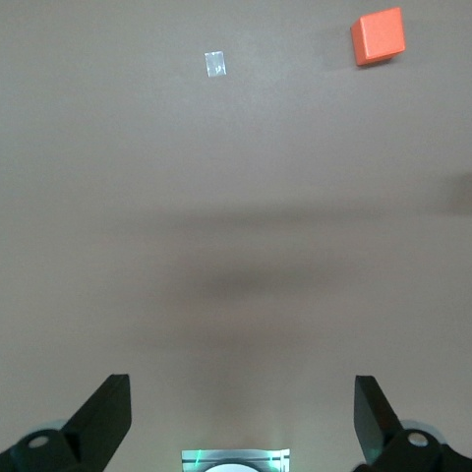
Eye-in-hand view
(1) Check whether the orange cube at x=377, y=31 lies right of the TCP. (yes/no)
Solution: Yes
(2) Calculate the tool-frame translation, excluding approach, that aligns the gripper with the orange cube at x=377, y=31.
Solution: Shift 14.1 cm to the right and 28.6 cm up.
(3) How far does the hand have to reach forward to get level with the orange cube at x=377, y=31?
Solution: I'd say 31.6 cm.
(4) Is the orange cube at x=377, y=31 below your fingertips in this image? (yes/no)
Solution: No.
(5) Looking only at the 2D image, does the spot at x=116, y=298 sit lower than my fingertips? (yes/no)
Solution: No.
